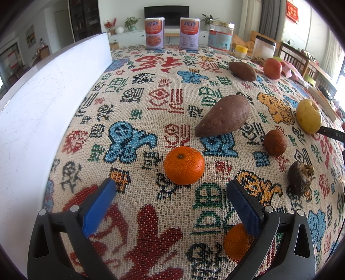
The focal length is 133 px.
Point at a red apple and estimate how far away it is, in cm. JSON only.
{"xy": [272, 68], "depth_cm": 24.7}
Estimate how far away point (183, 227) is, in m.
0.091
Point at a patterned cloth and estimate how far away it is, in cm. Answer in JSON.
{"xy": [164, 99], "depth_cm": 18.6}
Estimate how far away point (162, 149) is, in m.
0.135
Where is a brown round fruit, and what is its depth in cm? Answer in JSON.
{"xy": [275, 142], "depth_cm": 11.3}
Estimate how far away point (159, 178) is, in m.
0.117
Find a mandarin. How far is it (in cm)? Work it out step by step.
Pixel: (183, 165)
Endpoints: (163, 165), (205, 165)
Apparent size = 205 − 163 = 42 px
Real size ≈ 3.3 cm
Depth = focal length × real size / apparent size = 133 × 3.3 / 42 = 10.4 cm
